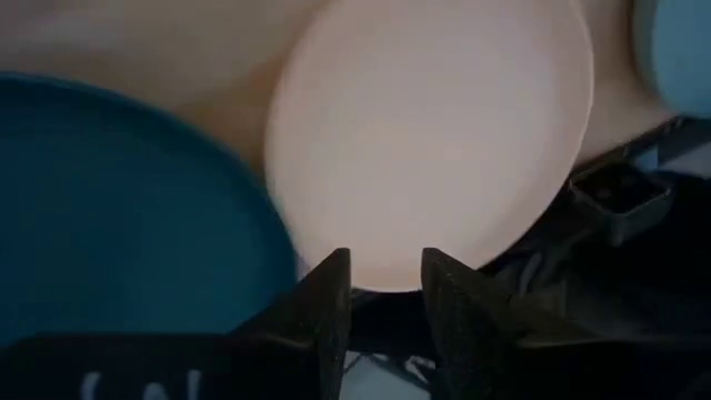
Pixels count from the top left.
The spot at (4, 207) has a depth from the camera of 0.146 metres.
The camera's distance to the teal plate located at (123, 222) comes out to 0.165 metres.
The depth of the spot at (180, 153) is 0.159 metres.
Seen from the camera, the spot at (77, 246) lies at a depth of 0.163 metres.
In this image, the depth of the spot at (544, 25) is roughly 0.195 metres.
